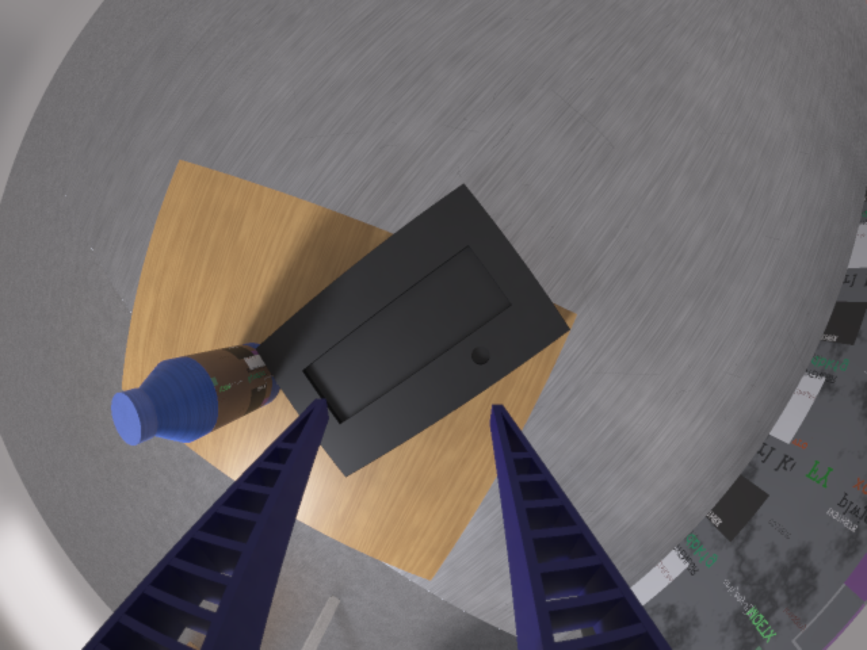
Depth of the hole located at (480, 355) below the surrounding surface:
0.4 centimeters
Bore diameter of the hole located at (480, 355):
1.2 centimeters
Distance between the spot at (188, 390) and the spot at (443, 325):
16.2 centimeters
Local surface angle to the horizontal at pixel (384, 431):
0 degrees
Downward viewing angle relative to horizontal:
82 degrees
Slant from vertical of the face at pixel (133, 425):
89 degrees
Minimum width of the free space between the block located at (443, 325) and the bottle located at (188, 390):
0.7 centimeters
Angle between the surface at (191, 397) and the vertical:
27 degrees
